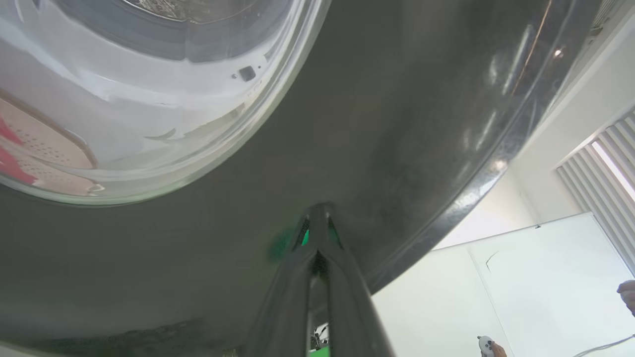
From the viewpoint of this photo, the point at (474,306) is 1242 millimeters away.
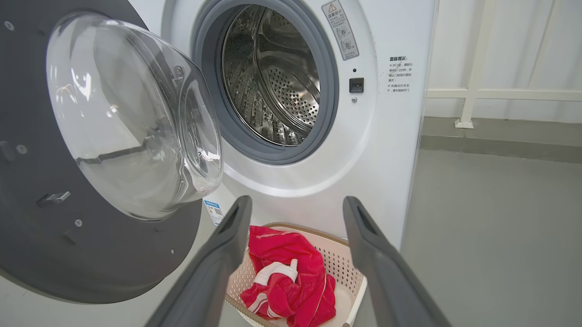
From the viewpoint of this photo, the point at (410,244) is 662 millimeters away.
